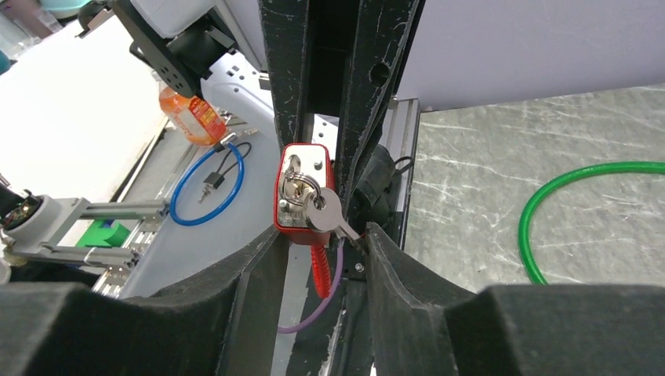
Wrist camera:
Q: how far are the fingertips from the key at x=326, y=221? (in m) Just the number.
0.035

